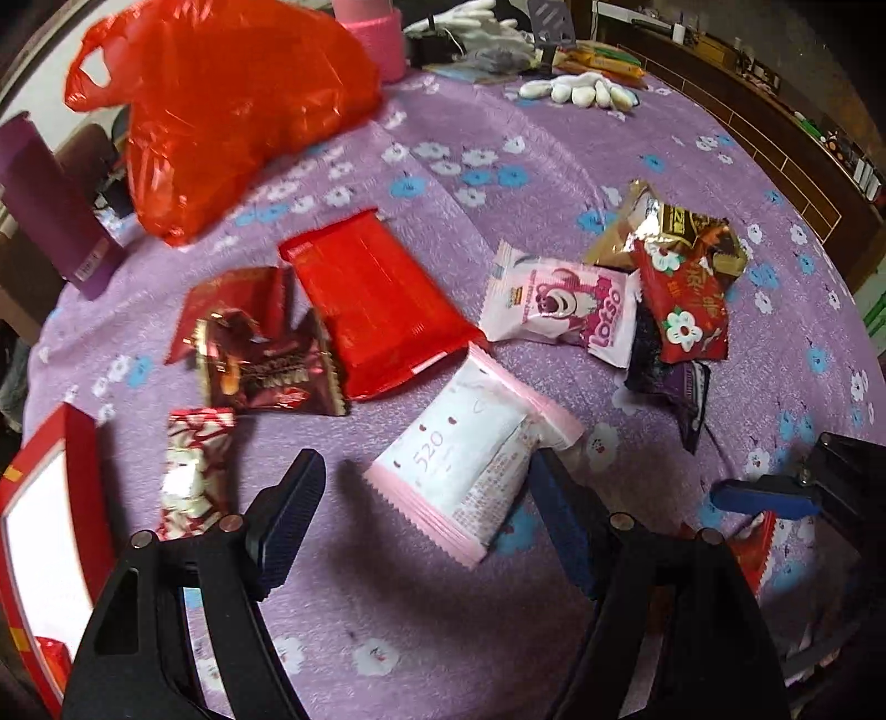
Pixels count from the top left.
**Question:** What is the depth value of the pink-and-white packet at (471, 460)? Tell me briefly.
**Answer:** I'd estimate 11.6 cm.

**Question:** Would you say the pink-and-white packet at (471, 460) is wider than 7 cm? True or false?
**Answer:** false

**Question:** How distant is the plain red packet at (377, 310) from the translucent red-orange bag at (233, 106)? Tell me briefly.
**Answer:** Approximately 21.6 cm.

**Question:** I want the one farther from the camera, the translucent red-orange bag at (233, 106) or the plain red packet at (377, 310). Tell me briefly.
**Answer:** The translucent red-orange bag is deeper.

